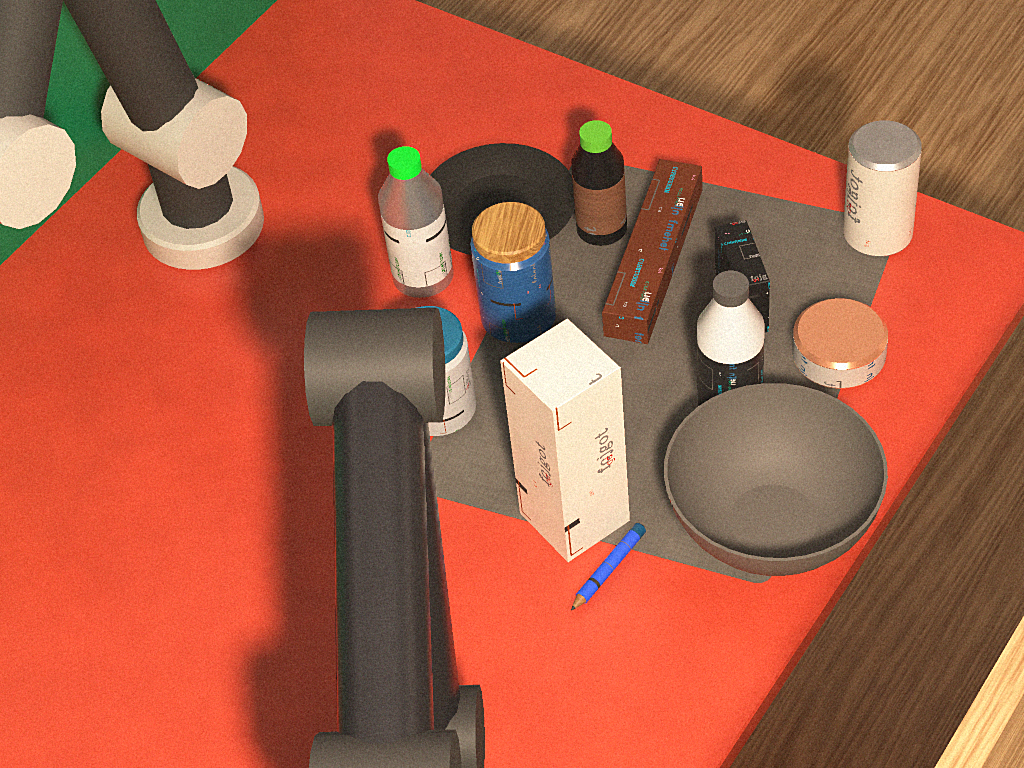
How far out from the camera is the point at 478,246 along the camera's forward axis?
1.85 m

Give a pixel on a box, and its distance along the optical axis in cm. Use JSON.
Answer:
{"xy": [567, 438], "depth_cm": 165.0}

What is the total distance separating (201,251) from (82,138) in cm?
19.5

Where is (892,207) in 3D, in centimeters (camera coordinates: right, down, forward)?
(35.2, -16.3, 191.2)

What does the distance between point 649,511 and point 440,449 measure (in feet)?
0.66

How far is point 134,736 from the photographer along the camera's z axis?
1699mm

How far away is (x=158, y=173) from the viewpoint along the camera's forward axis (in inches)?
77.42

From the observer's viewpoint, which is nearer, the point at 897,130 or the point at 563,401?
the point at 563,401

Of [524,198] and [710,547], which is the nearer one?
[710,547]

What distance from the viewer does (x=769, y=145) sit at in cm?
207.6

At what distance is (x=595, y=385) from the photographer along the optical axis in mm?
1628

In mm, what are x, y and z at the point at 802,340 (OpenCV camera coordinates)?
(262, -39, 1864)

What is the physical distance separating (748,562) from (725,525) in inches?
4.08

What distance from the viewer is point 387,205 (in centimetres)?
190.2

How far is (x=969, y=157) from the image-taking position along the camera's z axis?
2963 mm

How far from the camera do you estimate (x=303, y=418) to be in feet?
6.23

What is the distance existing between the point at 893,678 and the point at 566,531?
83.2cm

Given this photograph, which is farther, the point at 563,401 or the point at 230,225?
the point at 230,225
